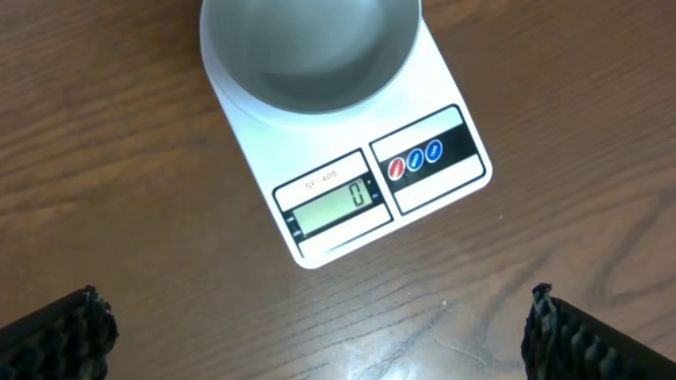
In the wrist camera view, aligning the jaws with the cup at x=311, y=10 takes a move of 0.7 cm left and 3.7 cm up.
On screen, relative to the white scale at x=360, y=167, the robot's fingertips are lower.
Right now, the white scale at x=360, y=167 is 21.0 cm from the gripper tips.
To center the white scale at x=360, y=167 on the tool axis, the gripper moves 2.6 cm right and 6.1 cm down.
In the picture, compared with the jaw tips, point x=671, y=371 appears lower.
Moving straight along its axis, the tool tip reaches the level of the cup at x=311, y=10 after 23.2 cm.
